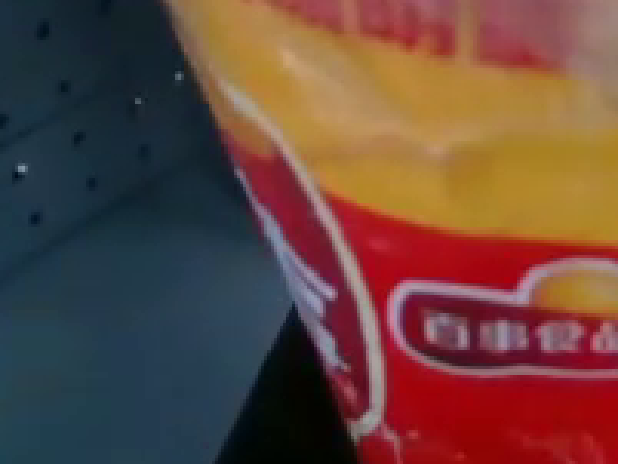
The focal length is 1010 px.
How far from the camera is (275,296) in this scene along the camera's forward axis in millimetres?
394

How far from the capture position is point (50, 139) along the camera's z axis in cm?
38.5

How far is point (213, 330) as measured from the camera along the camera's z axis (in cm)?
38.5

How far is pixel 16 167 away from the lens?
0.38 metres

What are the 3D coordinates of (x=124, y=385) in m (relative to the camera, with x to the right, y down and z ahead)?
(-0.061, 0.052, 0.371)

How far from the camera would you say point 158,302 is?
1.296 feet

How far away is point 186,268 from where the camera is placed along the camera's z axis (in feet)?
1.33

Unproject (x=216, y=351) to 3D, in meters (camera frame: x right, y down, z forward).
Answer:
(-0.031, 0.042, 0.379)

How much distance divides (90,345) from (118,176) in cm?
7.1

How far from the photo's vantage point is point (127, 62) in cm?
39.1

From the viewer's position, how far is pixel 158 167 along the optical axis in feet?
1.42

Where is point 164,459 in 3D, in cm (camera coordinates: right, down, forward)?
(-4.5, 7.4, 35.1)

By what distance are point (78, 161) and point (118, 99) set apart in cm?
2.7

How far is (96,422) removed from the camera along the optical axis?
36.2 centimetres
